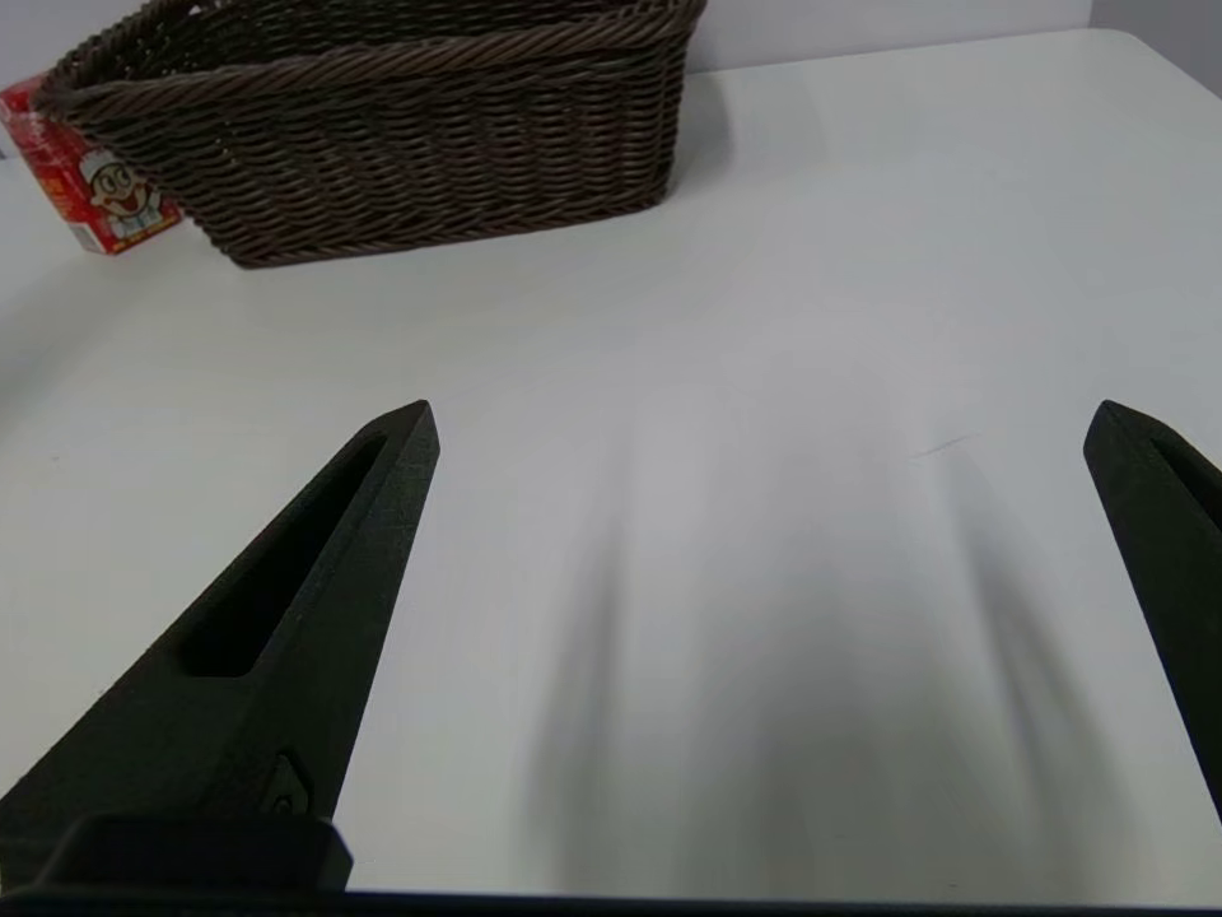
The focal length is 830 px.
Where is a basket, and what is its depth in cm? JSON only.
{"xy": [376, 142], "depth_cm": 36.2}
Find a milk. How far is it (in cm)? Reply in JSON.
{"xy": [92, 191], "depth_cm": 42.8}
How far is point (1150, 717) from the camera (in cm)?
19.2
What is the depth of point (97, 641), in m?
0.245
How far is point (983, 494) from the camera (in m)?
0.248
